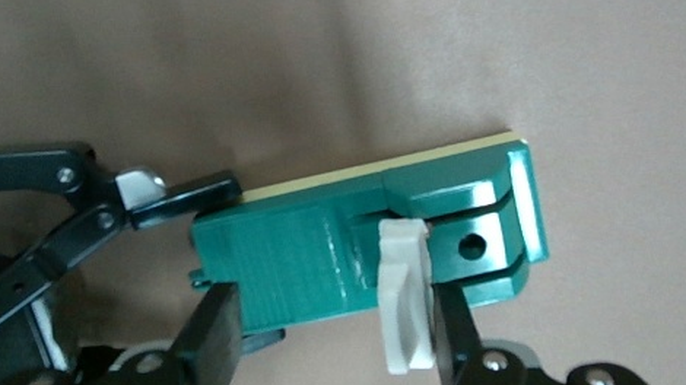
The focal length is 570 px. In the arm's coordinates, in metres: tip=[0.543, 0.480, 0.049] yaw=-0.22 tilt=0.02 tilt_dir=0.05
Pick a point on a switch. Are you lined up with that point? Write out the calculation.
Switch: pixel (294, 254)
Spot straight below the gripper: (334, 283)
Gap right in the picture ~ -0.014 m
Gap up in the picture ~ 0.010 m
Picture right, in the arm's axes = (cos(yaw), sin(yaw)) = (cos(-0.22), sin(-0.22)) = (0.976, -0.218)
Picture up, in the arm's axes = (-sin(yaw), cos(yaw)) = (0.218, 0.976)
Move = gap right * picture right + gap up * picture up = -0.014 * (0.976, -0.218) + 0.010 * (0.218, 0.976) = (-0.011, 0.013) m
Target = tip + move = (0.543, 0.480) + (-0.011, 0.013) = (0.532, 0.493) m
Distance to move = sqrt((-0.011)**2 + 0.013**2) = 0.017 m
Lined up (within 0.02 m)? 0.017 < 0.02, so yes
